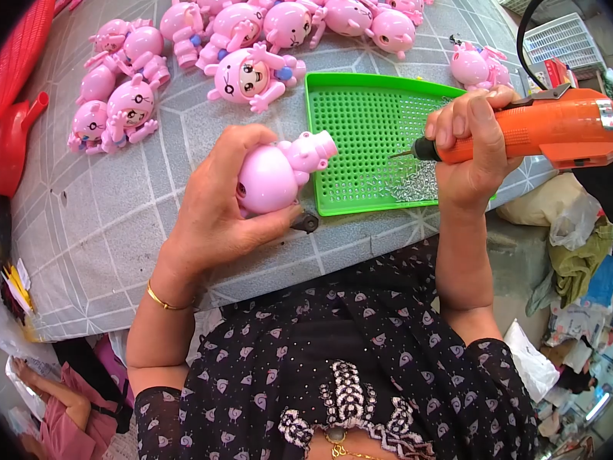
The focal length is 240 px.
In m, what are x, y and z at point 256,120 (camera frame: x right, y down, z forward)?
(-0.055, -0.118, 0.231)

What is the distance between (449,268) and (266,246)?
21.7 centimetres

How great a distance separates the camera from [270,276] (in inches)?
10.21

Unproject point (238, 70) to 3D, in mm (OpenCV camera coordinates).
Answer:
(-63, -143, 171)

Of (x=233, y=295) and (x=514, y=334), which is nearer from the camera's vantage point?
(x=233, y=295)

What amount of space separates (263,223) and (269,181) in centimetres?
3.3

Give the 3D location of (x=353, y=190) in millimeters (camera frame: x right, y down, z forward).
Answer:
(50, -42, 246)

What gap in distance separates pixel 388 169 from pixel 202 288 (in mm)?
254

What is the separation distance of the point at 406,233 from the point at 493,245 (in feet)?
1.22

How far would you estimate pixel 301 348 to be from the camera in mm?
186

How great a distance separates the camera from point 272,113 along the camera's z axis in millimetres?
232

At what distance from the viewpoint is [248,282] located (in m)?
0.26

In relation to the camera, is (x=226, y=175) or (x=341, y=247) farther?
(x=341, y=247)

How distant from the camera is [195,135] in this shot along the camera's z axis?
226 mm

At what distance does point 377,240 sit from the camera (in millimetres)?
265

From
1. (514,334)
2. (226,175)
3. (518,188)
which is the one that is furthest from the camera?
(514,334)

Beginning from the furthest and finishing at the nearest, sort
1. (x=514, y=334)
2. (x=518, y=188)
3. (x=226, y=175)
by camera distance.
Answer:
1. (x=514, y=334)
2. (x=518, y=188)
3. (x=226, y=175)

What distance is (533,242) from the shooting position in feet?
1.08

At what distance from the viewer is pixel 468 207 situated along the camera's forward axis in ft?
0.53

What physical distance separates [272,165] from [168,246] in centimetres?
11.5

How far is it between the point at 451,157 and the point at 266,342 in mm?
219

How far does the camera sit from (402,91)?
23.0cm
